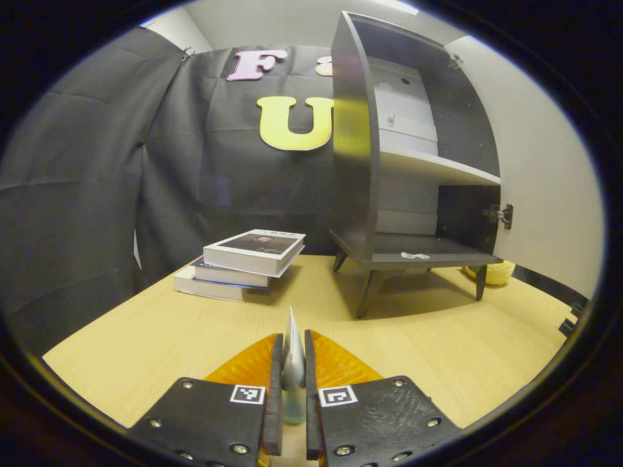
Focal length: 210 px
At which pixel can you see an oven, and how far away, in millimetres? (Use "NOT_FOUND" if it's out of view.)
NOT_FOUND
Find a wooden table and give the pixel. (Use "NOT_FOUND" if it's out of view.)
[191, 323]
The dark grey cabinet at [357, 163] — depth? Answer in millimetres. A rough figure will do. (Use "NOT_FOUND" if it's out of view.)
Roughly 356 millimetres.
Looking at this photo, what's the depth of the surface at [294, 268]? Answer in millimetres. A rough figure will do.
Roughly 635 millimetres.
